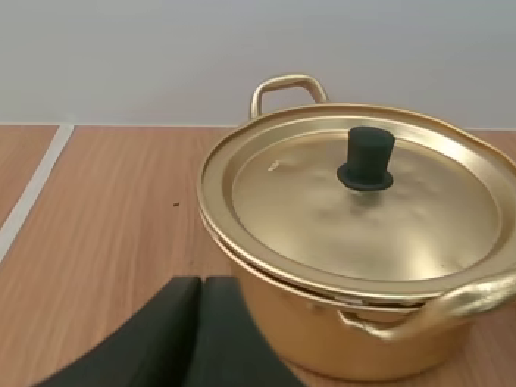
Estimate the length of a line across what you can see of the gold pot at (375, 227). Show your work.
Physical span ≈ 18.7 cm
Opposite edges: (281, 77), (455, 349)
Span in the image = √((455 − 281)² + (349 − 77)²) = 323 px
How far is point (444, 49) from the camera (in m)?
0.464
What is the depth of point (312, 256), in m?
0.244
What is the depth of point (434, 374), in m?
0.277
